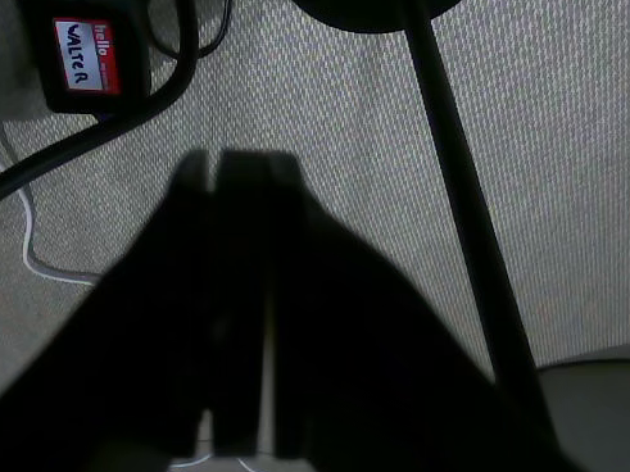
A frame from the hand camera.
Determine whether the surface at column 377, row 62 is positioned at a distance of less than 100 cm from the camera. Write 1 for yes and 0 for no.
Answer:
1
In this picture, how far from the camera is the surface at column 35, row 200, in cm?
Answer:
86.5 cm
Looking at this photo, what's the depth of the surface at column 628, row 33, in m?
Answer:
0.755 m
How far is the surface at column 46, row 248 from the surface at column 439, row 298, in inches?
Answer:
22.2 in
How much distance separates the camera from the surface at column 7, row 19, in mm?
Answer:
681 mm
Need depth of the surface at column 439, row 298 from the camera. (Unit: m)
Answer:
1.052 m
